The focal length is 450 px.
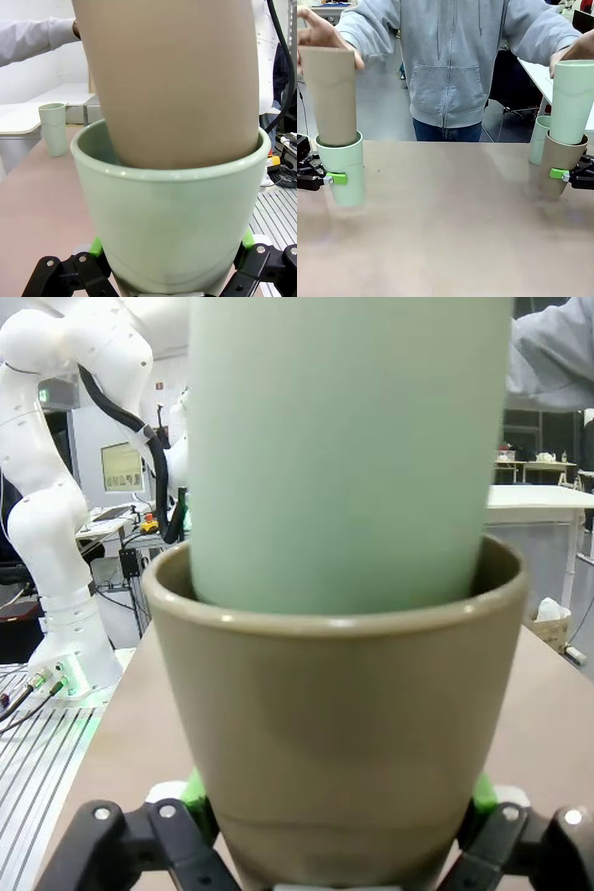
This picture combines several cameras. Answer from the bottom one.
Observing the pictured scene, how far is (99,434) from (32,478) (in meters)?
3.575

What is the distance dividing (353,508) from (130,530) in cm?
243.8

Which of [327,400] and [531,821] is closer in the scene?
[327,400]

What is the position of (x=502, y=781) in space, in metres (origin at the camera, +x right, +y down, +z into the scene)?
(0.161, 0.146, 0.309)

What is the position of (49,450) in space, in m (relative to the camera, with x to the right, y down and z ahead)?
(-0.444, -0.259, 0.701)

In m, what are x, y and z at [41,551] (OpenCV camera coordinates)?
(-0.452, -0.078, 0.711)

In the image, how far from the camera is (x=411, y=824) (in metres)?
0.083

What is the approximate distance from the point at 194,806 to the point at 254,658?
0.193 feet

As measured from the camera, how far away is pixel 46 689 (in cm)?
80.4

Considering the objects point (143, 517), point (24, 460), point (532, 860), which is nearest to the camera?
point (532, 860)

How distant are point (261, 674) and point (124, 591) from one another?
264.3cm

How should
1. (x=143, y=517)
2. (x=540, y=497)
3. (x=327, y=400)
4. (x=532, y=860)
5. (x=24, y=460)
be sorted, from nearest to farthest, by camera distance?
(x=327, y=400) → (x=532, y=860) → (x=24, y=460) → (x=540, y=497) → (x=143, y=517)

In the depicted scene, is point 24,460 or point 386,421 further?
point 24,460

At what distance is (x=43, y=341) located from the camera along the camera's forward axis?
581 mm

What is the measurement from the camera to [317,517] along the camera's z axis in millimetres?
70

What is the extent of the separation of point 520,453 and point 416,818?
5.544 meters

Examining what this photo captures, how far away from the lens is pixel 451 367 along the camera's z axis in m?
0.061

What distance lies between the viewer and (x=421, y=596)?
7.7cm

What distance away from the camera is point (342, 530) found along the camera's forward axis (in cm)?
7.0

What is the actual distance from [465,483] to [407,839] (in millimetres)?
73

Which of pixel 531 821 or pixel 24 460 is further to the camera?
pixel 24 460

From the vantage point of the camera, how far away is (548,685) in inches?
15.92

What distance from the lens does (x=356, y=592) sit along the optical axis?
0.078m
